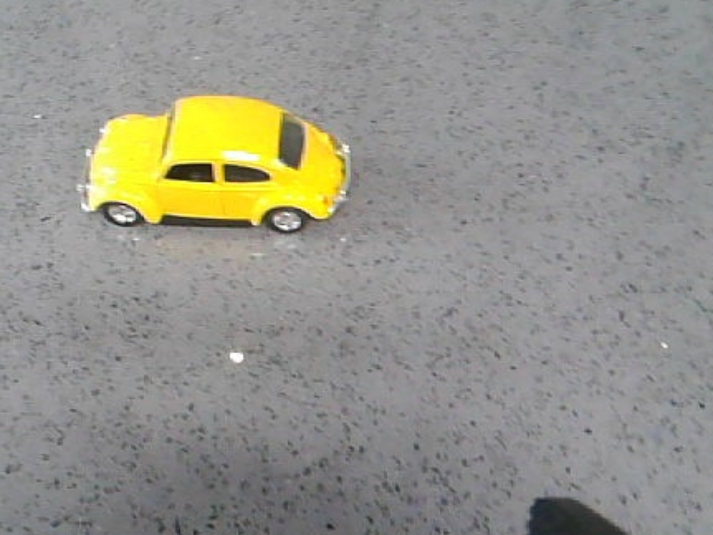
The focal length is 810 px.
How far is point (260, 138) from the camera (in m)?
0.316
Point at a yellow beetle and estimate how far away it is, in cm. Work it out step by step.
Position in the image: (225, 158)
Endpoints: (86, 157), (349, 168)
Span in the image = sqrt((349 - 86)^2 + (168 - 157)^2) = 263 px
Physical span ≈ 11.0 cm
Distance from the camera = focal length * physical span / span in the image = 810 * 11.0 / 263 = 33.9 cm
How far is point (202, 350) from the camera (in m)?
0.312
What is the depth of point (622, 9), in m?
0.389
